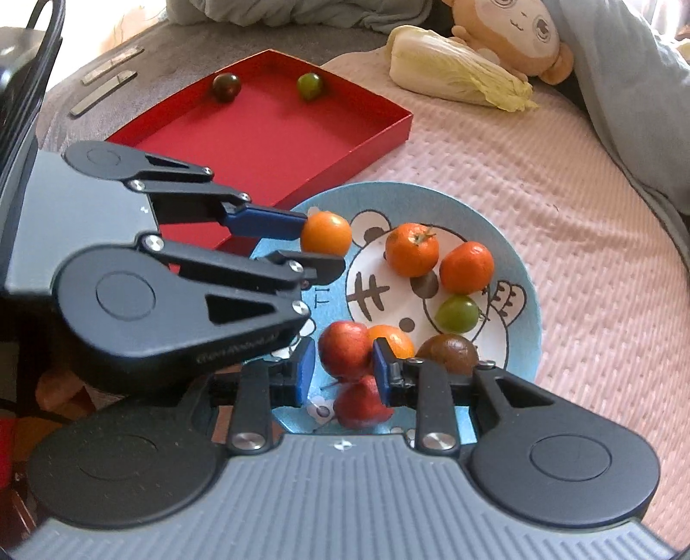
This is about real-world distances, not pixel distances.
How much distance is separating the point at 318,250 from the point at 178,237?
14.2 centimetres

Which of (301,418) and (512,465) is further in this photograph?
(301,418)

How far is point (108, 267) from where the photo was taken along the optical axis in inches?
2.91

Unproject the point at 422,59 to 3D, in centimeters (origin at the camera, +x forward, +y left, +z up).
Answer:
(30.7, -9.1, 24.3)

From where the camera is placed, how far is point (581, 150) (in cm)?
31.3

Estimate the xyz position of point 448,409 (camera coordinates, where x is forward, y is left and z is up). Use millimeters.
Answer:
(69, -25, -33)

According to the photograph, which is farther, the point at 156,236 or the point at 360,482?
the point at 156,236

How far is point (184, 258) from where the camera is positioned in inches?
3.92

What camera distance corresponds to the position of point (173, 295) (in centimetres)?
8.4

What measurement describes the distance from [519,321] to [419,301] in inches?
2.94

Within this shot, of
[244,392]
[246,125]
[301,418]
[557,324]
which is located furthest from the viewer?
[246,125]

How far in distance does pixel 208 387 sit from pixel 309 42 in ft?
1.779

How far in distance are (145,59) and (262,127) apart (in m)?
0.471

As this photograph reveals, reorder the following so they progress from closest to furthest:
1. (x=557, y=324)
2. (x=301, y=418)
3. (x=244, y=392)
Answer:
(x=244, y=392) < (x=301, y=418) < (x=557, y=324)

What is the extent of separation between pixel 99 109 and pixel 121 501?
0.605 metres

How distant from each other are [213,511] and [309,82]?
37.4 cm

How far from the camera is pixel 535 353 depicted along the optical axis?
17.7 cm

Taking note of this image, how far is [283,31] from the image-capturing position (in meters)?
0.470

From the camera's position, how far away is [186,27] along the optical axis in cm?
55.1

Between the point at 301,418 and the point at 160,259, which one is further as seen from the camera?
the point at 301,418

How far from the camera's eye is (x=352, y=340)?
0.136 meters

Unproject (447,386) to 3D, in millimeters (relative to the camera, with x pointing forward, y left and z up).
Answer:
(81, -28, -32)

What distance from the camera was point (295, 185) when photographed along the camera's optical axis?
0.273 metres
